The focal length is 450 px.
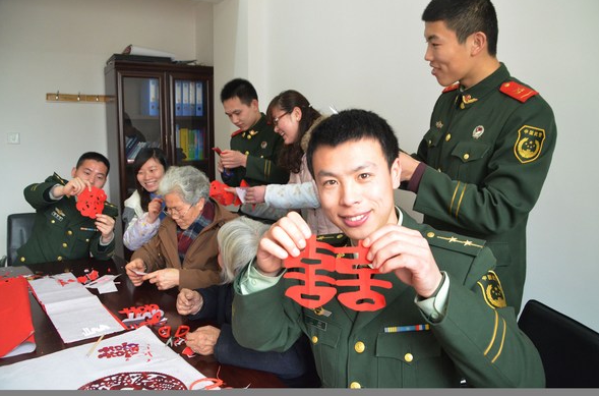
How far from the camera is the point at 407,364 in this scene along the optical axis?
1.11 metres

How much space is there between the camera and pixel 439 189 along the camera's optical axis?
1.49 metres

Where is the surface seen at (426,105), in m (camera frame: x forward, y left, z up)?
(2.49, -0.70, 0.51)

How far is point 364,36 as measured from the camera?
287 centimetres

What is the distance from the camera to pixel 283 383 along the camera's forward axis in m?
1.35

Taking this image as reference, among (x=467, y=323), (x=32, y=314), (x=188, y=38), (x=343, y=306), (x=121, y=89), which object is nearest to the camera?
(x=467, y=323)

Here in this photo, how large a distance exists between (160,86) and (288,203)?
10.1 feet

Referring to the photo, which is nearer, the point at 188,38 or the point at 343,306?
the point at 343,306

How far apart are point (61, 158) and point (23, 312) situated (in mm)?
3732

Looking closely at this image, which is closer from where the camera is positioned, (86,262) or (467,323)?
(467,323)

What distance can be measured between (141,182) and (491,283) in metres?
2.49

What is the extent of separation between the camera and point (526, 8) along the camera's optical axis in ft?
6.58

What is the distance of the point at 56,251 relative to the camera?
2.85 meters

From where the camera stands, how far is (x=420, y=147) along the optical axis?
199 cm

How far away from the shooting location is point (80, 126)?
16.3ft

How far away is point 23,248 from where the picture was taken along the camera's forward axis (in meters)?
2.92

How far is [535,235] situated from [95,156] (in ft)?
8.66

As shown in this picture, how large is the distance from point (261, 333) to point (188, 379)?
29cm

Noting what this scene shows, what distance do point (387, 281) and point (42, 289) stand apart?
1.74m

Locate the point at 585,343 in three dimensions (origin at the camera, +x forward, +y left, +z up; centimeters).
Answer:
(114, -72, -37)

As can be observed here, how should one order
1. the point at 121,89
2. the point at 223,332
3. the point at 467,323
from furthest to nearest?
the point at 121,89 > the point at 223,332 > the point at 467,323

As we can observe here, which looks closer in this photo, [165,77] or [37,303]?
[37,303]

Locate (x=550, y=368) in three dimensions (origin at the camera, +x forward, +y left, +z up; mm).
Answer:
(1243, -694, -469)
